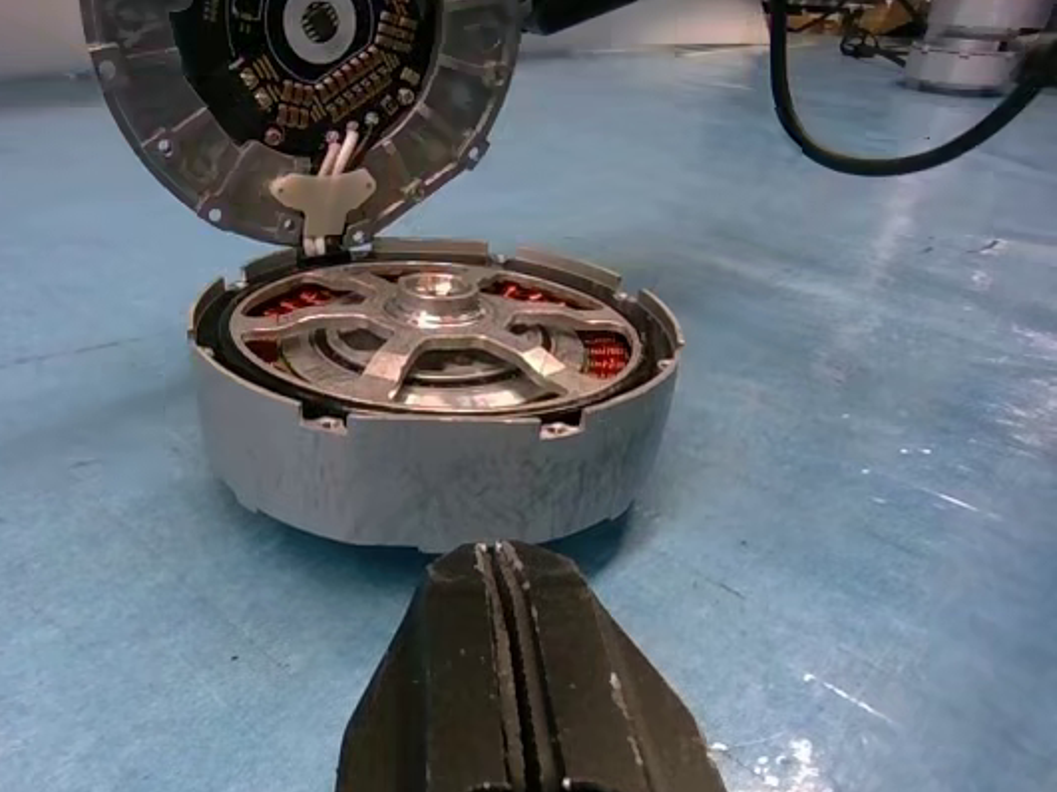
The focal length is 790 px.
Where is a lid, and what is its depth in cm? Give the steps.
Location: (235, 80)
Opposite edges: (112, 113), (496, 113)
Size in the image = 496 - 112 = 384 px
True size ≈ 8.8 cm
Distance from the camera = focal length * true size / size in the image = 790 * 8.8 / 384 = 18.1 cm
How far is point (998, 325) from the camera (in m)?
0.260
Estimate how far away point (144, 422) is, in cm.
17.7
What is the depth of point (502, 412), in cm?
12.9
